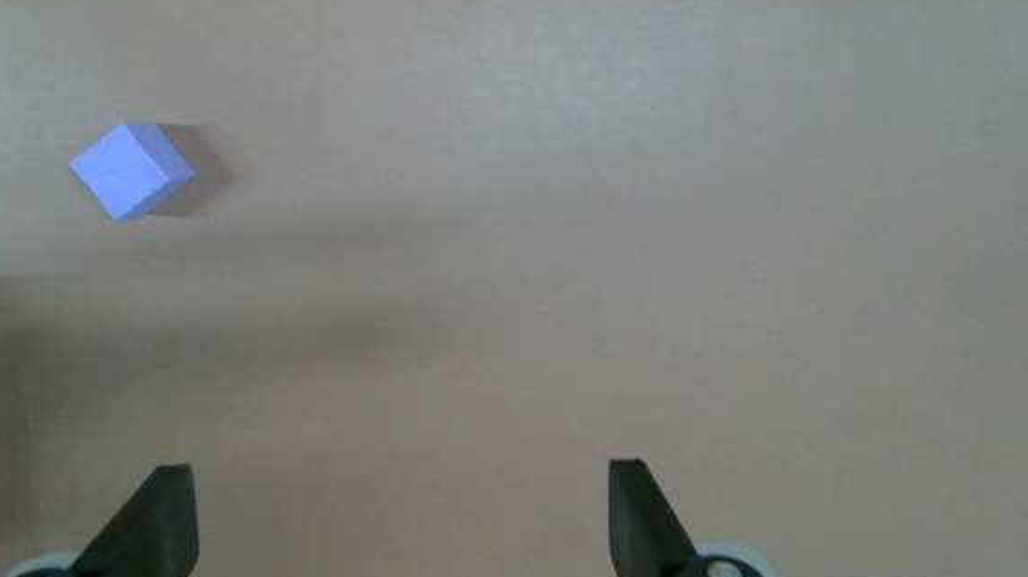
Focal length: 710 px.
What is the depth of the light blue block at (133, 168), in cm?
56.5
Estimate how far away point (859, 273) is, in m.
0.62
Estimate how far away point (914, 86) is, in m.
0.60
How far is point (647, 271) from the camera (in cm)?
62.8
